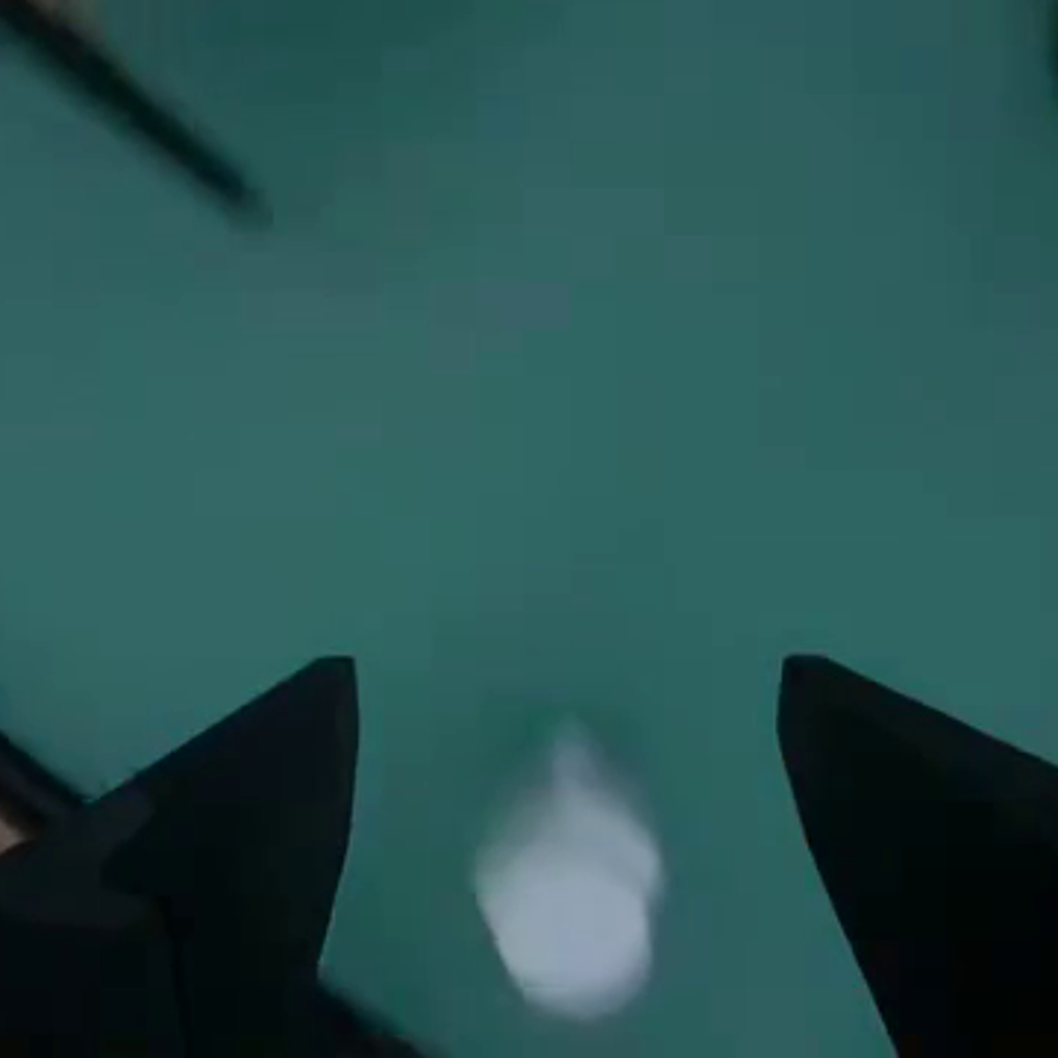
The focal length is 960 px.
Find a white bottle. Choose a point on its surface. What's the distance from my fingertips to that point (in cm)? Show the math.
Where the fingertips would meet: at (572, 704), depth ≈ 11.0 cm
White bottle: at (562, 877), depth ≈ 33.0 cm
Forward = object depth - fingertip depth = 33.0 - 11.0 = 22.0 cm
Right of the fingertips ≈ 1.7 cm
Down from the fingertips ≈ 9.9 cm
Distance = √(forward² + right² + down²) = √(22.0² + 1.7² + 9.9²) = 24.2 cm
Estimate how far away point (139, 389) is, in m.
0.312
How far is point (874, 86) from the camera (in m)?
0.291
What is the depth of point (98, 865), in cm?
6.2
